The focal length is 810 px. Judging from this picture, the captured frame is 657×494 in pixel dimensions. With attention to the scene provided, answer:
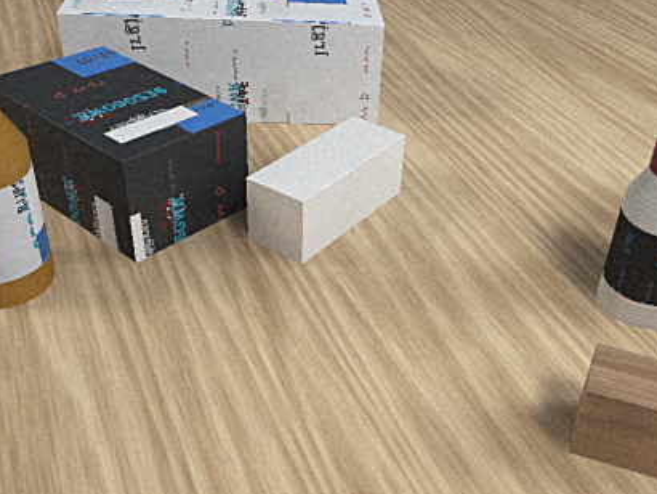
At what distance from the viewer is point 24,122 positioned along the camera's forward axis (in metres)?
0.45

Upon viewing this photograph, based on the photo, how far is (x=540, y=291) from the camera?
42.3 cm

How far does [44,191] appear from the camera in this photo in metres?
0.47

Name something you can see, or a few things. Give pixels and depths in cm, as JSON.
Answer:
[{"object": "block", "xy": [324, 188], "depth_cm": 42.6}, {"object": "box", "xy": [241, 42], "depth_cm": 53.8}]

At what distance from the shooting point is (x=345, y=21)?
53.5cm

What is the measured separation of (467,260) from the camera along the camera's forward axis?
0.44 meters

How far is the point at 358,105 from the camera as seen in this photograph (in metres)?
0.57

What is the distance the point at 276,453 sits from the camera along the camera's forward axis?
32.9 centimetres

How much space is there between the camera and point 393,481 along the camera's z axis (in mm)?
317

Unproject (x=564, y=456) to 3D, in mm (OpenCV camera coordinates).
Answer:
(99, 88, 329)

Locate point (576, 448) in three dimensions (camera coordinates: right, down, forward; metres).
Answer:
(0.104, 0.084, 0.328)
